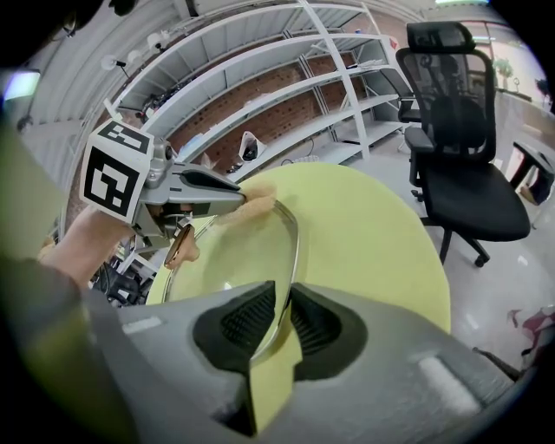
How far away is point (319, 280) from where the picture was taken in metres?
0.110

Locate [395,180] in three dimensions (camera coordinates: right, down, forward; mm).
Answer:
(1133, -365, 1027)

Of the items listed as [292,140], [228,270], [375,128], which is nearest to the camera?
[228,270]

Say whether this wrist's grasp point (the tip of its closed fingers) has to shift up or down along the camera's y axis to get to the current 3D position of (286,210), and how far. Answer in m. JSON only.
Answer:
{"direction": "up", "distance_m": 0.063}

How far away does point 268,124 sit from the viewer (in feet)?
4.969

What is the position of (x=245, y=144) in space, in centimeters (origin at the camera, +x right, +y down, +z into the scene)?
(-35.4, -72.6, 117.4)

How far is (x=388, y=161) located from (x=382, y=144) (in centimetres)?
51.1

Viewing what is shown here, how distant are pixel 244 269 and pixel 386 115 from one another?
9.299ft

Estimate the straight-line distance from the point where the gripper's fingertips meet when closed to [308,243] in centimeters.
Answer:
5.7

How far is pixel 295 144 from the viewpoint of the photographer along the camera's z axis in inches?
68.25

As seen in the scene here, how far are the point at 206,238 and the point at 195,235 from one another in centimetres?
5.6

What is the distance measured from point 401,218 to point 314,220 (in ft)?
0.320

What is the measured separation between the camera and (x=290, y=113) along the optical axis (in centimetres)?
150.2

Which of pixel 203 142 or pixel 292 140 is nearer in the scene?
pixel 203 142

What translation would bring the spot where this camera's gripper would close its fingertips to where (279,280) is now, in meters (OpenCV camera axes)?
(0.005, 0.012, 0.020)

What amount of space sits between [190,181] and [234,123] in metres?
1.595

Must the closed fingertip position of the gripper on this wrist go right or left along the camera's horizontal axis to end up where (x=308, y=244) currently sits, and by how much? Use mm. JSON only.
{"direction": "right", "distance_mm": 37}

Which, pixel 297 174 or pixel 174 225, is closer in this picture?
pixel 174 225

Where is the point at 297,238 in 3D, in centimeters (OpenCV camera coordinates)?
(1.7, 2.3, 14.1)

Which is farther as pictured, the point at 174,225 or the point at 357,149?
the point at 357,149

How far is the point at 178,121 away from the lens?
1064 mm

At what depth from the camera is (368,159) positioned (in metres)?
1.403

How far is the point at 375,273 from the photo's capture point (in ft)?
0.296

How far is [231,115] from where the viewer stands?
851 millimetres

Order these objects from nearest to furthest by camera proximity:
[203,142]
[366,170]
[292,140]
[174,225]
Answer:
[174,225]
[203,142]
[292,140]
[366,170]

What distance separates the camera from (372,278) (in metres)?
0.089

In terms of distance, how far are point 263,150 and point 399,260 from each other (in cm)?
137.2
